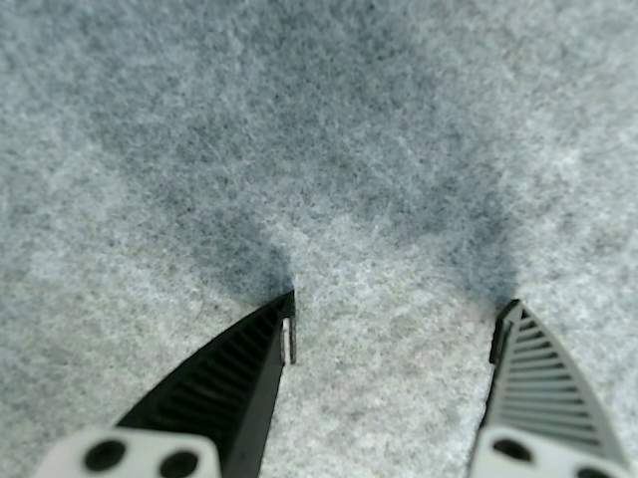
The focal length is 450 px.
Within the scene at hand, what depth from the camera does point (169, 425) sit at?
0.266 feet

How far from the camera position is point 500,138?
0.351 feet

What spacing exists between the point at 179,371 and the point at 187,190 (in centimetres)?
4.2

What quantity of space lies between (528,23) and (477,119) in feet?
0.073

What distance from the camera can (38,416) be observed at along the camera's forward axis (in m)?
0.133

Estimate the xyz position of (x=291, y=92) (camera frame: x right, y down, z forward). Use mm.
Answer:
(-5, -32, 102)

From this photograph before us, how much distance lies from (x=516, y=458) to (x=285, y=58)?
0.292 feet

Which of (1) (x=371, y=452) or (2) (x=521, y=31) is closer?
(2) (x=521, y=31)

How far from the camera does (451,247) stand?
0.116 m

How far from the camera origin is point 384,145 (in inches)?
4.21

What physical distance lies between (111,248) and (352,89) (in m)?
0.071

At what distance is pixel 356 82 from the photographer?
10.2cm

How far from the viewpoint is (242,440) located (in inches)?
3.35

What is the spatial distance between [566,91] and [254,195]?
0.076 meters

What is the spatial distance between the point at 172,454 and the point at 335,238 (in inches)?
2.42

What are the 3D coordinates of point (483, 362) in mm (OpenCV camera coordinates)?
(49, 36, 128)

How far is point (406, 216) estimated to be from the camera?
4.46 inches

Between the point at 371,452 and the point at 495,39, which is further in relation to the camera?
the point at 371,452

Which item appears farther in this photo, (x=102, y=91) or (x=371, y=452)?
(x=371, y=452)

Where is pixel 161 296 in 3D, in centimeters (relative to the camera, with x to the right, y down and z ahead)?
(-4.0, 1.6, 12.0)

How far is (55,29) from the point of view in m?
0.097
